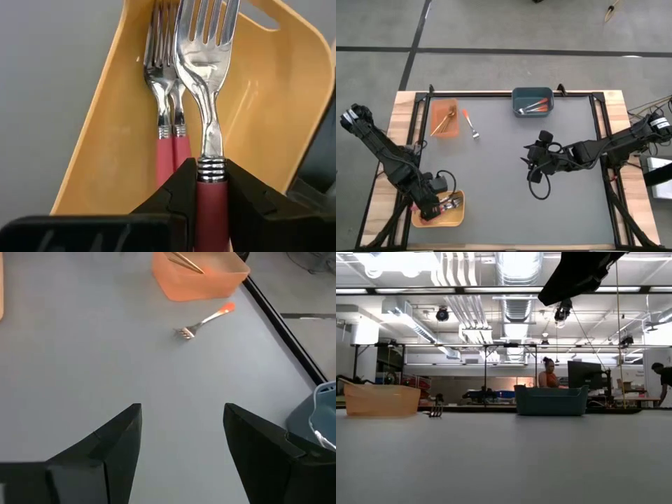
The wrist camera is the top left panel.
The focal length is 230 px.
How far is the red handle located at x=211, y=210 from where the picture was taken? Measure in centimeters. Roughly 8.0 centimeters.
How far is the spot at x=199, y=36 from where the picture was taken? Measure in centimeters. Roughly 9.4 centimeters.
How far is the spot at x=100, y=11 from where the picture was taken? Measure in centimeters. Roughly 17.5 centimeters.
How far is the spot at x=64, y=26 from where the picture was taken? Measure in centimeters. Roughly 17.1 centimeters.
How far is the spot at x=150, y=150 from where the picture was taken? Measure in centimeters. Roughly 20.7 centimeters.
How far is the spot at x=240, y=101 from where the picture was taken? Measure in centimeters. Roughly 21.1 centimeters.
